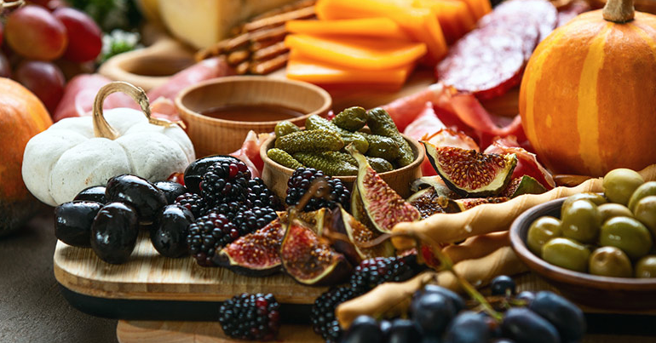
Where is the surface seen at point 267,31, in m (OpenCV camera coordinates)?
(-0.23, -0.55, 3.35)

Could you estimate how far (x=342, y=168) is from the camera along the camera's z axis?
217cm

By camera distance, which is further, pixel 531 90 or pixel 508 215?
pixel 531 90

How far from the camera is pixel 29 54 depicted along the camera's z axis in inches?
118

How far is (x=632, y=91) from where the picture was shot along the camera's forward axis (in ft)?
7.52

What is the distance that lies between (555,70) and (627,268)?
808mm

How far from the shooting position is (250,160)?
2385 millimetres

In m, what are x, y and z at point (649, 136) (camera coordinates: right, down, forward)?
(0.86, -0.09, 2.32)

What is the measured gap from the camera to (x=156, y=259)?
199cm

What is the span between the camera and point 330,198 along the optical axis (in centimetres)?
205

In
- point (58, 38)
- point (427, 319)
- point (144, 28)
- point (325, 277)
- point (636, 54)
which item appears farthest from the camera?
point (144, 28)

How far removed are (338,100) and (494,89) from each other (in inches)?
21.4

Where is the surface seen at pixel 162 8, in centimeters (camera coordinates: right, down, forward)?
(-71, -70, 368)

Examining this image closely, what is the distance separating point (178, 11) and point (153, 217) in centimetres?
172

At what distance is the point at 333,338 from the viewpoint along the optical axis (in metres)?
1.74

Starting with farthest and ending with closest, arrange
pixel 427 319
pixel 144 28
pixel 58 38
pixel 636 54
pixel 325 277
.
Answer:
pixel 144 28, pixel 58 38, pixel 636 54, pixel 325 277, pixel 427 319

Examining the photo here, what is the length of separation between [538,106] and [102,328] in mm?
1331

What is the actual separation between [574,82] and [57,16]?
6.14 ft

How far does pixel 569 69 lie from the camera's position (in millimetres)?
2342

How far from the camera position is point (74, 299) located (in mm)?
1960

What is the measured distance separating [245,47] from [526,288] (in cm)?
175

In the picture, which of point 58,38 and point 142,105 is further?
point 58,38

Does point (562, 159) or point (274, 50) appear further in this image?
point (274, 50)
